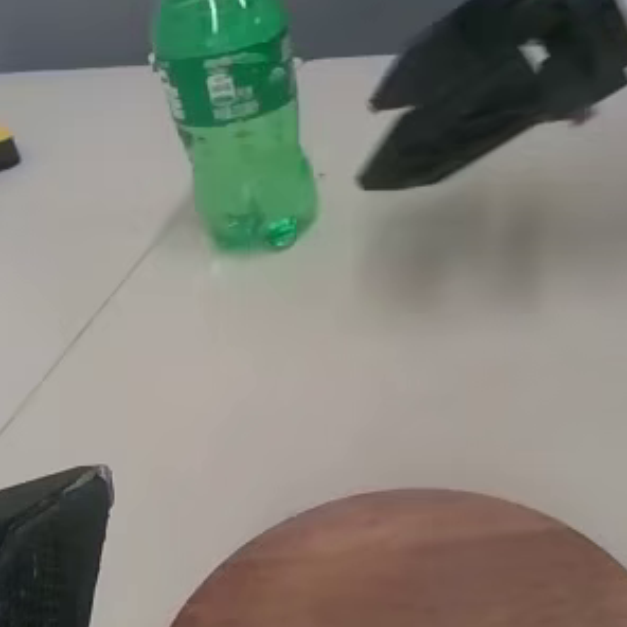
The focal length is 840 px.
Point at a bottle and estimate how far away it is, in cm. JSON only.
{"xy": [219, 24], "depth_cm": 34.9}
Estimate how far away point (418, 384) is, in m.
0.317
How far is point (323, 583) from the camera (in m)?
0.237
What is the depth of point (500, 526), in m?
0.242
